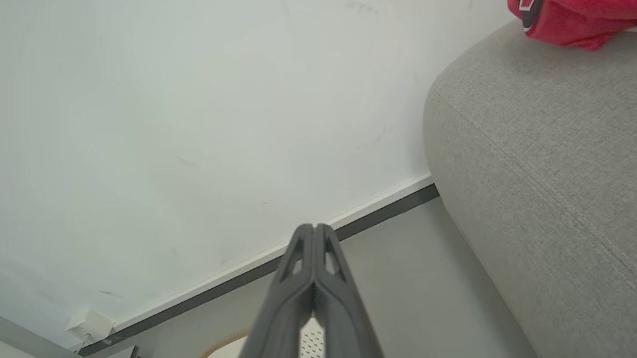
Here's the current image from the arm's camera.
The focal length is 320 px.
Of the spot at pixel [177, 326] and the spot at pixel [382, 254], the camera is closer to the spot at pixel [382, 254].
Along the camera's viewing axis, the spot at pixel [436, 134] is 0.402m out.
The vector from the spot at pixel [436, 134] to the spot at pixel [242, 72] has a length of 0.339m.
